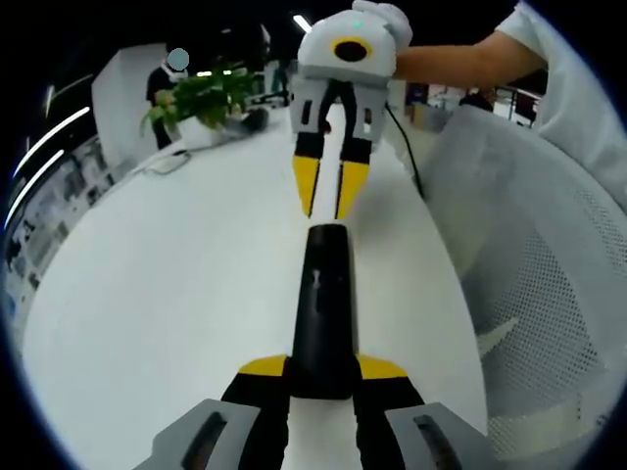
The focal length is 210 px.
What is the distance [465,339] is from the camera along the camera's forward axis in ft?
0.41

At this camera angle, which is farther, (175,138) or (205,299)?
(175,138)

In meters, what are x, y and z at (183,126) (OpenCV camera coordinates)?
(-0.463, -0.417, 0.468)

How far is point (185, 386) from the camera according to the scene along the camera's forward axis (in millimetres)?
104

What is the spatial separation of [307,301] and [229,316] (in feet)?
0.21

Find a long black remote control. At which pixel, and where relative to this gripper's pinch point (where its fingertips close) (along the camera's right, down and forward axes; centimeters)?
(320,308), offset (0.0, -1.1, 1.9)

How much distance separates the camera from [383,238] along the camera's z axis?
206 mm

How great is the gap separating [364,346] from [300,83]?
0.728ft

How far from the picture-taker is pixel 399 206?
24.8 centimetres

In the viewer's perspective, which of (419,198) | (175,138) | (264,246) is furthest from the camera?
(175,138)

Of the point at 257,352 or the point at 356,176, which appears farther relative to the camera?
the point at 356,176

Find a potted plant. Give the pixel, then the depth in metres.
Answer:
(201,98), 0.386 metres

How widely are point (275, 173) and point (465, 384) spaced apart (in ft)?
1.22

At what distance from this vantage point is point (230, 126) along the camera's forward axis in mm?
513

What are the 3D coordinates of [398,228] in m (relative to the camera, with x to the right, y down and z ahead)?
(0.080, -0.027, 0.216)

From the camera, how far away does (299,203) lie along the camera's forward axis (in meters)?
0.26

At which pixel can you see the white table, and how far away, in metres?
(167, 284), 0.170 metres

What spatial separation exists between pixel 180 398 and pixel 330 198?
0.27 metres

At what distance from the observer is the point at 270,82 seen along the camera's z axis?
4.328 ft

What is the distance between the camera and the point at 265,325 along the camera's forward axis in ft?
0.47
